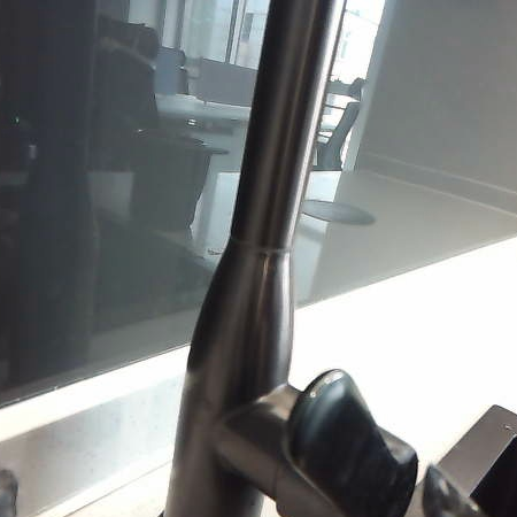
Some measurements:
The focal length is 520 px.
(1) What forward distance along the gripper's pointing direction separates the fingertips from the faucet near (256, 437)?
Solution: roughly 70 millimeters
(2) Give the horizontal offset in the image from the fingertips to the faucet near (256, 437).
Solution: right by 4 millimeters
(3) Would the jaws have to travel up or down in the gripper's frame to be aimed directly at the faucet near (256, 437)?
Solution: down
